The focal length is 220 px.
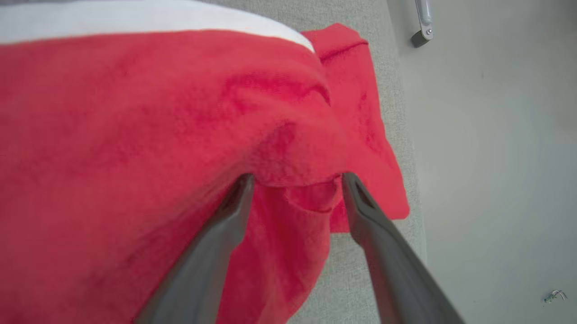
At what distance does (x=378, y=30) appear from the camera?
8.28 inches

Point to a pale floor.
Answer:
(496, 135)

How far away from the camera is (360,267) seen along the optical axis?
0.173 metres

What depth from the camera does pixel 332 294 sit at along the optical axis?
16.3 cm

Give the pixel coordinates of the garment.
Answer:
(135,135)

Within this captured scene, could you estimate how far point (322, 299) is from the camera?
6.32 inches

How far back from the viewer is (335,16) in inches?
7.60

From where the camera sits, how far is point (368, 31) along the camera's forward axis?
204mm
